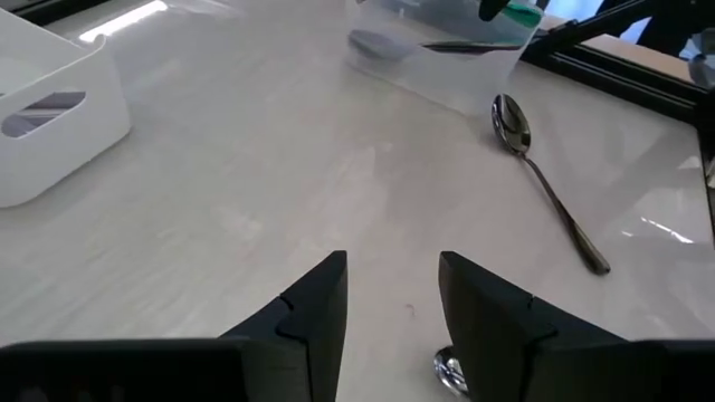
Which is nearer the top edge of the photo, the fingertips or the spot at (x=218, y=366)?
the fingertips
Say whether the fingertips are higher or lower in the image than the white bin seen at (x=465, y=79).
lower
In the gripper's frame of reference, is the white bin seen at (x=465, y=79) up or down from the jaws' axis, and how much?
up: 4.9cm
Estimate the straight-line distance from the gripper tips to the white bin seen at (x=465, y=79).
33.4cm
